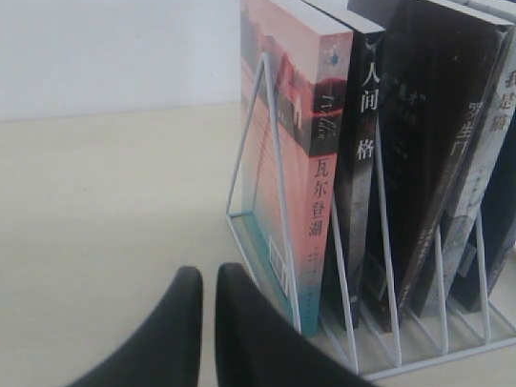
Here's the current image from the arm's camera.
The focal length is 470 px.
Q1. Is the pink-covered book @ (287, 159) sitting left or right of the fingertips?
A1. Should be right.

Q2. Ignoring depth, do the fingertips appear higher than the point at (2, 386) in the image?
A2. Yes.

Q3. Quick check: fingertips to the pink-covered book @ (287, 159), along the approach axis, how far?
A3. Estimated 19 centimeters.

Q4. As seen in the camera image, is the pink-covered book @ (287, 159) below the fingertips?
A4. No.

